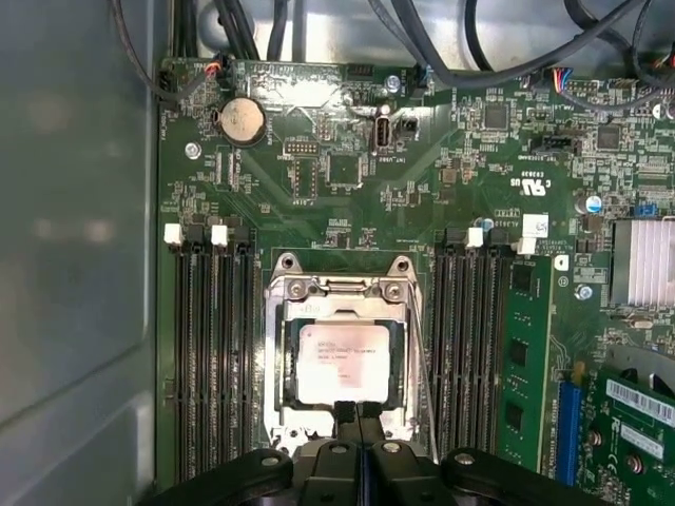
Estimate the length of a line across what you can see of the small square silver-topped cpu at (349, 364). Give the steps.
True size ~ 4.4 cm
Edge pixels: (296, 364), (389, 364)
Apparent size = 389 - 296 = 93 px
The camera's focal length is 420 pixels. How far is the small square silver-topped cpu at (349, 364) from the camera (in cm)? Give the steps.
Depth = focal length * true size / apparent size = 420 * 4.4 / 93 = 19.9 cm
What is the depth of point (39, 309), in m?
0.120
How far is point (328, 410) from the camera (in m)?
0.194
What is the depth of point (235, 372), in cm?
20.3
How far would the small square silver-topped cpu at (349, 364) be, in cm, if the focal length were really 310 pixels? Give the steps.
Depth = focal length * true size / apparent size = 310 * 4.4 / 93 = 14.7 cm
